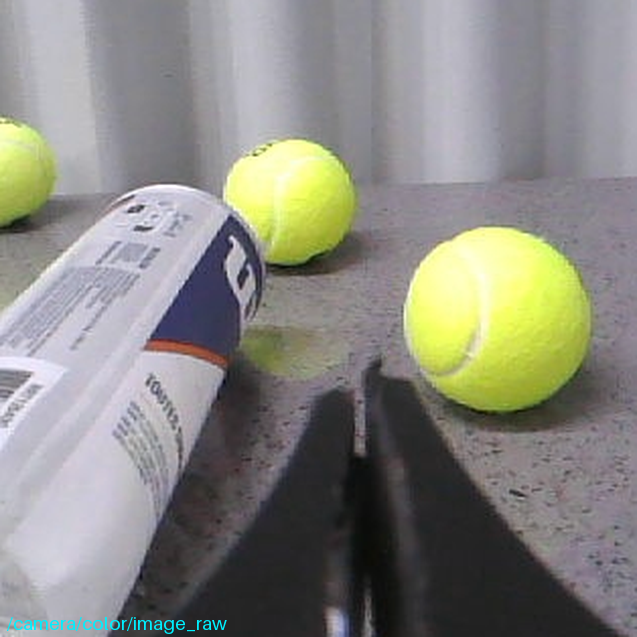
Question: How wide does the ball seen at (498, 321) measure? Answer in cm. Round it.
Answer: 7 cm

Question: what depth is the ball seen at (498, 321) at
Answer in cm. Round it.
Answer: 33 cm

